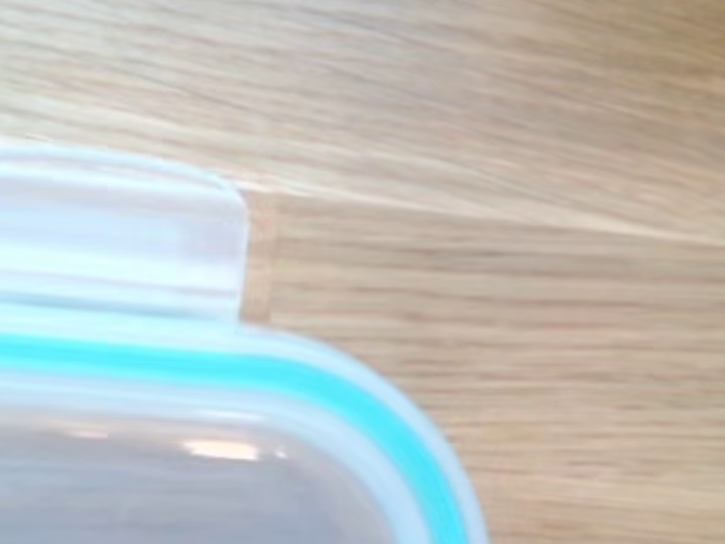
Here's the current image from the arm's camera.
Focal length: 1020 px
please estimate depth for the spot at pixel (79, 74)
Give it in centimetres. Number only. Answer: 20.1
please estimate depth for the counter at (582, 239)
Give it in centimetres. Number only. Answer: 21.1
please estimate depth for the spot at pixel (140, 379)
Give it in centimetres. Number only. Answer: 20.1
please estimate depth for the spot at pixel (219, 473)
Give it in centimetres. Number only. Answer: 20.2
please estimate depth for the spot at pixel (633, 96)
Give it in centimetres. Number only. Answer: 21.4
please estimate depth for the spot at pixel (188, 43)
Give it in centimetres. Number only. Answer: 20.3
